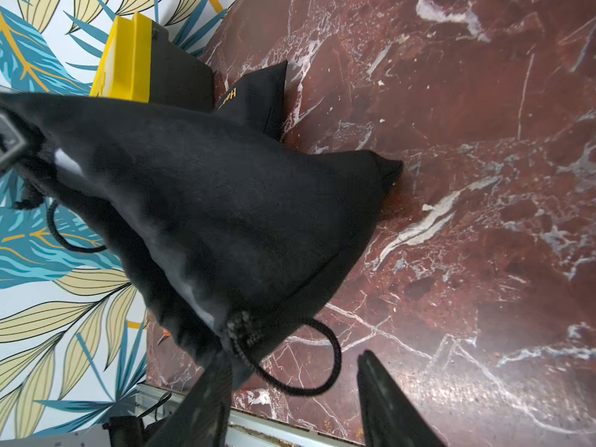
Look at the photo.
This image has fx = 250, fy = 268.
Prompt: Estimate the distance from the camera to the spot at pixel (47,51). Give it in m.
Response: 0.571 m

Prompt: Relative to the camera, is the spot at pixel (339,37) nearer than the spot at pixel (37,168)?
Response: No

Prompt: please estimate depth for the spot at pixel (46,379)
Give it in m.
Response: 0.577 m

Prompt: Compared with the spot at pixel (447,30), is the spot at pixel (243,185) closer to the camera?
Response: Yes

Prompt: Looking at this photo, what's the depth of the spot at pixel (287,432)? Give it in m.
Response: 0.325 m

Prompt: Distance, the spot at pixel (243,185) to the spot at pixel (447,30)? Give it in m.
Response: 0.249 m

